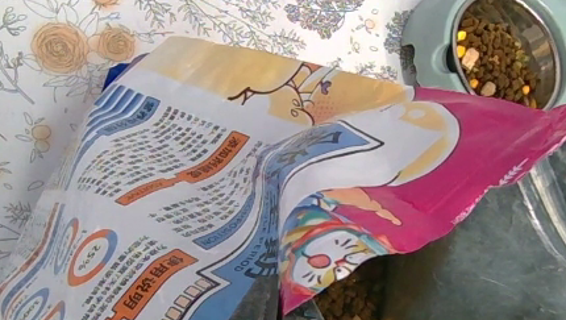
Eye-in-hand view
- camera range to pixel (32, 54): 42.4 centimetres
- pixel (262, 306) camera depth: 11.7 centimetres
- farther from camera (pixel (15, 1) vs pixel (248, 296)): pixel (15, 1)
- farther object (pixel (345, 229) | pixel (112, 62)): pixel (112, 62)
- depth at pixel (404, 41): 52.0 centimetres
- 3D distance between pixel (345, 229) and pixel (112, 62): 34.8 centimetres
